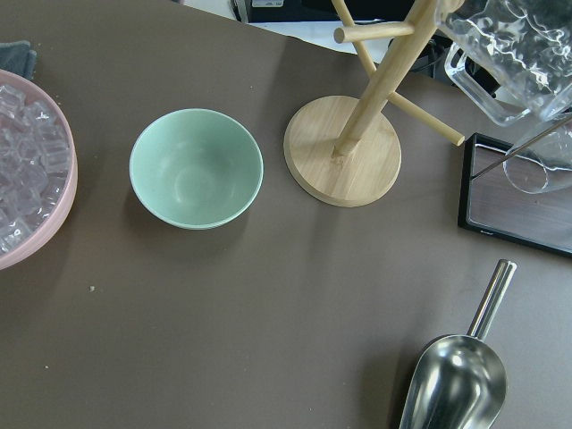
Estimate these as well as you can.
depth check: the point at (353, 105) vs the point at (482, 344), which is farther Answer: point at (353, 105)
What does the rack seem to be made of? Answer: Light-coloured wood
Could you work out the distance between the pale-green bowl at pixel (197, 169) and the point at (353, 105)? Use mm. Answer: 216
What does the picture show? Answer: A dark tabletop with a pale-green bowl, a pink bowl of clear cubes, a wooden rack holding a clear mug, a metal scoop and a dark tray with a clear glass.
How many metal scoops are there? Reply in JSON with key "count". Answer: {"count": 1}
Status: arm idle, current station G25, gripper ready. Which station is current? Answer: G25
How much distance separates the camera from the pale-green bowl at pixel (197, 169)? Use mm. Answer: 472
